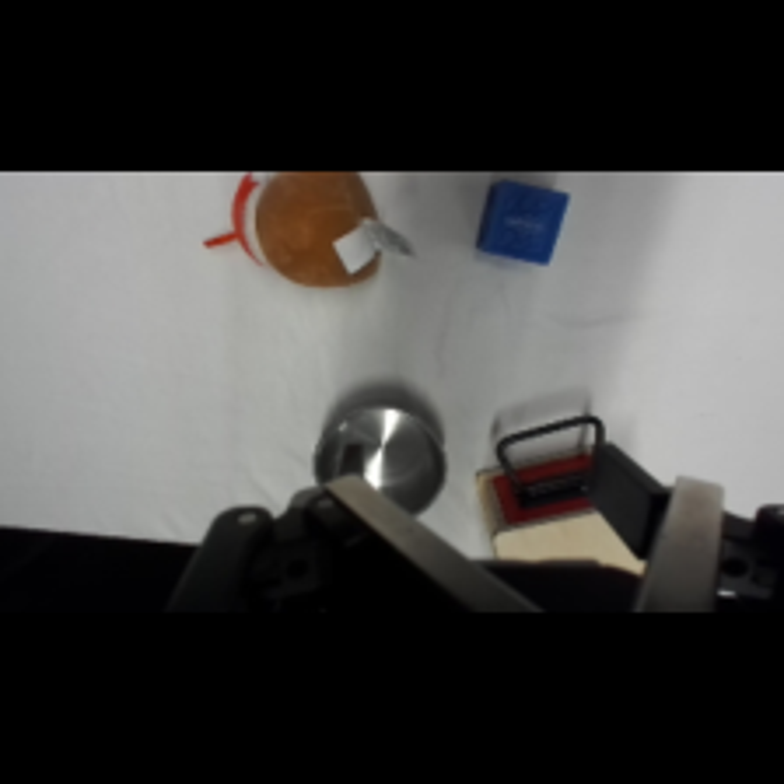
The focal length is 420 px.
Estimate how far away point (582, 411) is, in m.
0.444
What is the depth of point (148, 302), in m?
0.422
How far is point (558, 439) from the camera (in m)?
0.454
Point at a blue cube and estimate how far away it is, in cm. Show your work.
Pixel: (519, 222)
Edges: (488, 214), (559, 231)
Size in the image = sqrt((559 - 488)^2 + (231 - 214)^2) = 73 px
True size: about 5.8 cm
Depth = focal length * true size / size in the image = 420 * 5.8 / 73 = 33.4 cm
